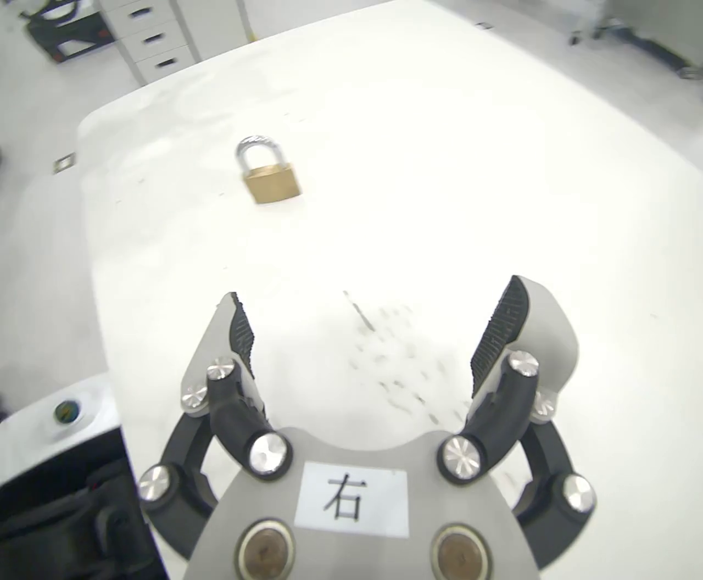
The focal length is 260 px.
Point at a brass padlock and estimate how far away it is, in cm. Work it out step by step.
Position in the image: (269, 184)
Endpoints: (242, 176), (285, 162)
Size in pixels = sqrt((285 - 242)^2 + (176 - 162)^2) = 45 px
Actual size ≈ 4.0 cm
Distance = focal length * actual size / size in pixels = 260 * 4.0 / 45 = 23.1 cm
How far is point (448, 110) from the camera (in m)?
0.287
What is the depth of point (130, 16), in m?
1.288
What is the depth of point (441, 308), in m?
0.194
